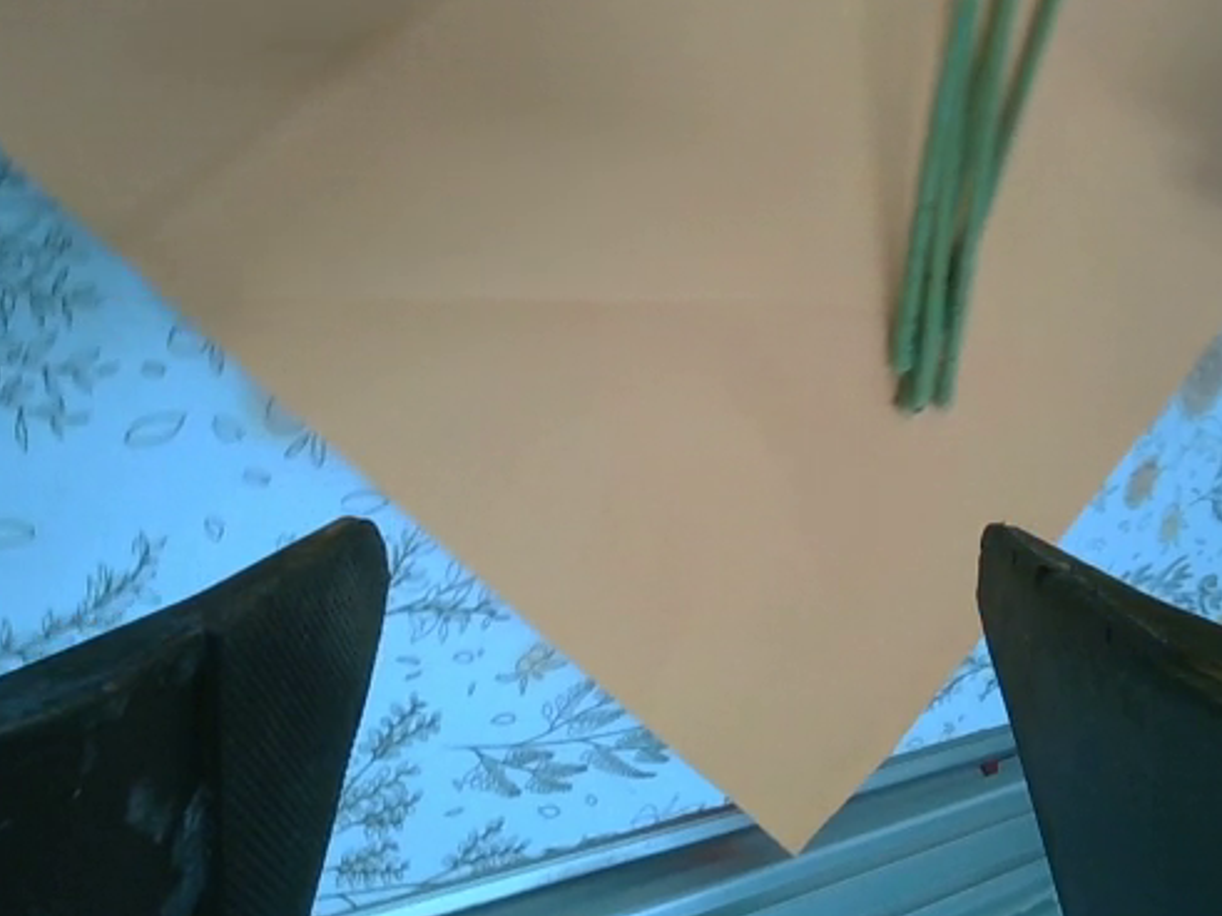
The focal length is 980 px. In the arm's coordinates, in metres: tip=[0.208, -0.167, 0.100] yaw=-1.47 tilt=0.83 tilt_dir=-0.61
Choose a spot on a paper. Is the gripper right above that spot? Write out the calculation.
Paper: pixel (508, 192)
Where the gripper would land: (455, 417)
Error right in the image ≈ 0.014 m
Error up in the image ≈ 0.049 m
Image right, in the arm's axes = (cos(yaw), sin(yaw)) = (cos(-1.47), sin(-1.47)) = (0.101, -0.995)
Image up, in the arm's axes = (-sin(yaw), cos(yaw)) = (0.995, 0.101)
Move = error right × image right + error up × image up = 0.014 × (0.101, -0.995) + 0.049 × (0.995, 0.101) = (0.050, -0.009) m
New position = tip + move = (0.208, -0.167) + (0.050, -0.009) = (0.258, -0.176) m
Length of the move = √(0.050² + (-0.009)²) = 0.051 m
Lined up (within 0.02 m)? 0.051 ≥ 0.02, so no
